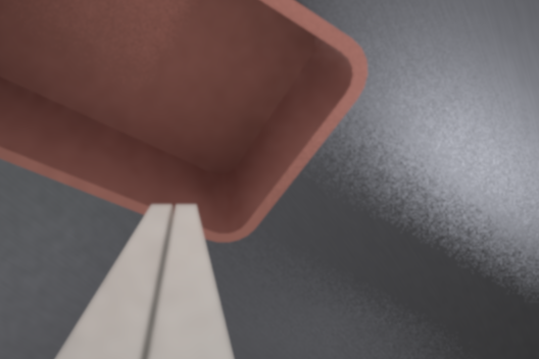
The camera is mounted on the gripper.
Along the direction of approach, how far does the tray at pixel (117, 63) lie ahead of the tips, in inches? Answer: 3.5 in
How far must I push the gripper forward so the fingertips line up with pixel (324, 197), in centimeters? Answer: 9.0 cm
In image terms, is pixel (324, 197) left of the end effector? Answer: no
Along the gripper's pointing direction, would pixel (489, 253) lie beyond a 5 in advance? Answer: no
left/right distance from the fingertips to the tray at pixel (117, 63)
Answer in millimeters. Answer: left: 32 mm
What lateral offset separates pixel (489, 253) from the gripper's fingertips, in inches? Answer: right: 7.4 in
